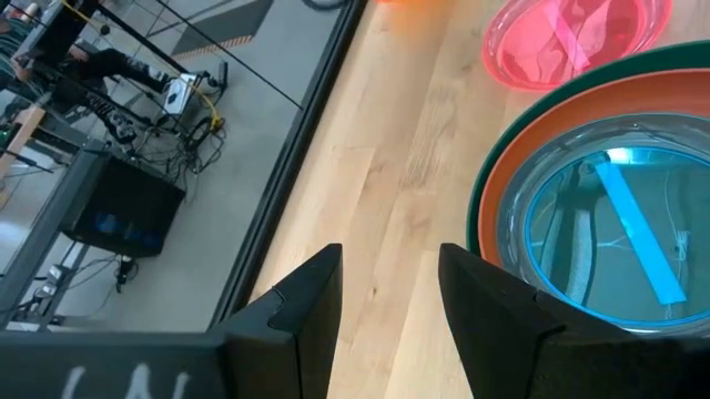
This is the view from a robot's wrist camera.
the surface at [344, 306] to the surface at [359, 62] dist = 35.0 cm
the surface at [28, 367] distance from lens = 3.5 cm
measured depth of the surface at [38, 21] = 221.2 cm
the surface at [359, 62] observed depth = 52.5 cm
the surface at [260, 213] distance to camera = 47.3 cm
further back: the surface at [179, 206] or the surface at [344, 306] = the surface at [179, 206]
